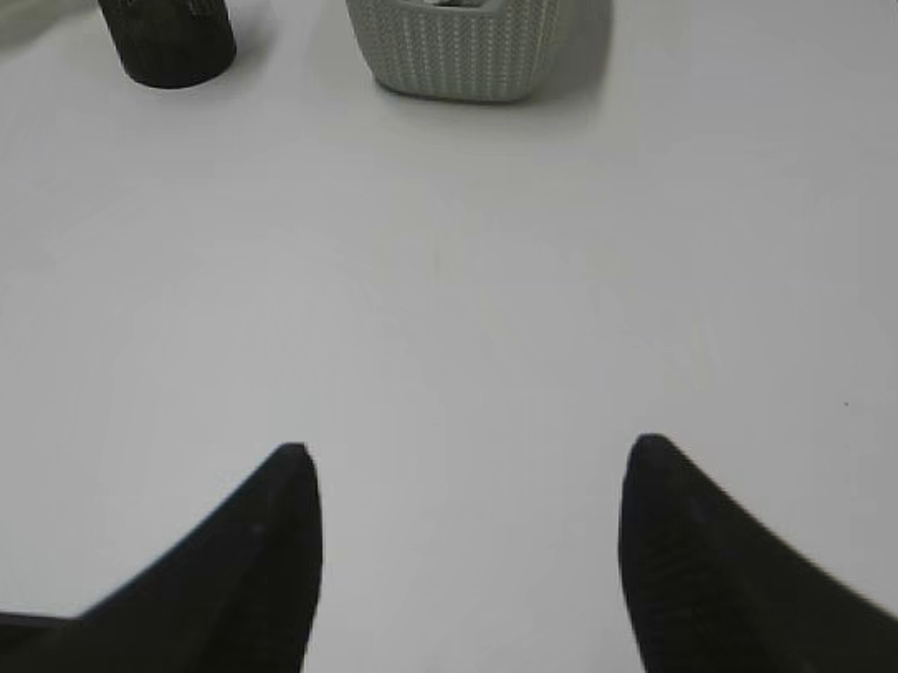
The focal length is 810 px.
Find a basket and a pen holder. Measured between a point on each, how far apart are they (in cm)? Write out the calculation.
Basket: pixel (488, 53), depth ≈ 49.5 cm
Pen holder: pixel (166, 12), depth ≈ 51.1 cm
Offset across the image ≈ 20.3 cm
Depth offset = 51.1 - 49.5 = 1.6 cm
Total distance = √(offset across the image² + depth offset²) = √(20.3² + 1.6²) = 20.4 cm
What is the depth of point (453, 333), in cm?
41.3
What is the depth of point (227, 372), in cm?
39.7
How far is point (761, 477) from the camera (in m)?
0.36
